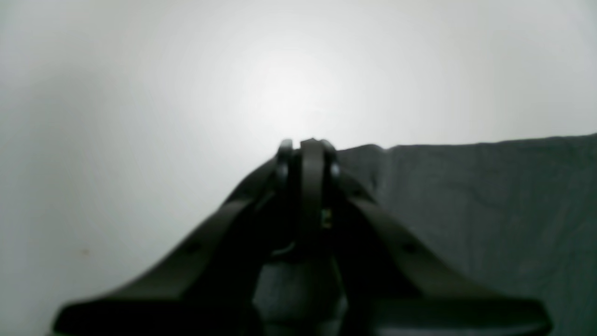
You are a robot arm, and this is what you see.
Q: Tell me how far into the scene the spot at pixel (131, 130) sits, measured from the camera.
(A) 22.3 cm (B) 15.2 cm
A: B
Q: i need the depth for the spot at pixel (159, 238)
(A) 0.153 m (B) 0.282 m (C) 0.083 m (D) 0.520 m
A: A
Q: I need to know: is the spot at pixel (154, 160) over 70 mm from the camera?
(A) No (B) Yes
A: B
